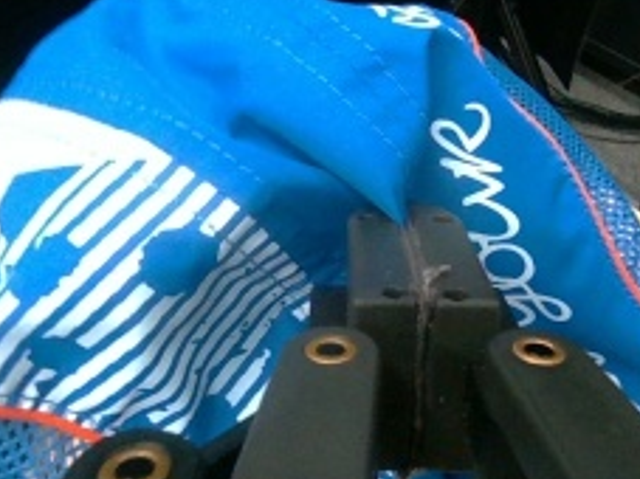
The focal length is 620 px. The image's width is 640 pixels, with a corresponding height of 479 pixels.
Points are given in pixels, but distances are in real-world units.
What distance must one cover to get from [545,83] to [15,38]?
116.0 centimetres

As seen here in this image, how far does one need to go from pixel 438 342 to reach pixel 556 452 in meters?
0.026

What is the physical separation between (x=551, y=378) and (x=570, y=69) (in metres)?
1.565

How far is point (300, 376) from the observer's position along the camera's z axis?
6.9cm

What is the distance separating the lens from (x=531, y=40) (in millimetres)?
1496

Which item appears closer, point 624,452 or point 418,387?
point 624,452

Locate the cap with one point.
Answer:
[277, 131]

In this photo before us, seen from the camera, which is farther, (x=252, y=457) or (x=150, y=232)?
(x=150, y=232)

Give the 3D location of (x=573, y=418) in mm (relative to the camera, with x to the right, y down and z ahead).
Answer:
(25, 18, 61)

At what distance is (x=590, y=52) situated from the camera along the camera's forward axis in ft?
4.897

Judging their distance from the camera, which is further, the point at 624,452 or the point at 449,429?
the point at 449,429

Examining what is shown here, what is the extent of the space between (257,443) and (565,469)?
28 millimetres

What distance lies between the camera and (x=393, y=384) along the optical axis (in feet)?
0.272

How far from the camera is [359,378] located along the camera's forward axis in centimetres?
6.8

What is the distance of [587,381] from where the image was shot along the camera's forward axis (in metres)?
0.066

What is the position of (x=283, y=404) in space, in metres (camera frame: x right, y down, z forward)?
(-0.004, 0.017, 0.064)

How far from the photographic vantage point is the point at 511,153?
0.439ft

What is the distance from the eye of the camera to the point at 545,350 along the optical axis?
0.073 meters
